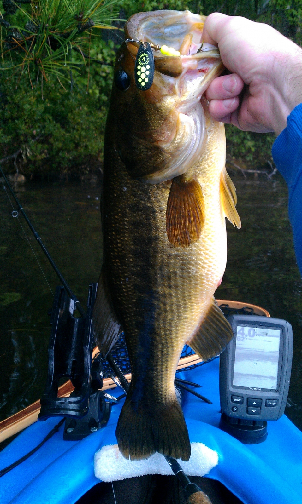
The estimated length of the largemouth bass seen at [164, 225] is 44 cm.
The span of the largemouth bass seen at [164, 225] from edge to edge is 13 cm.
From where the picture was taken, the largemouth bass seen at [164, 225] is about 55 cm away.
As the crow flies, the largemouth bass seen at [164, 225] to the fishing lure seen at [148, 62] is 15 cm.
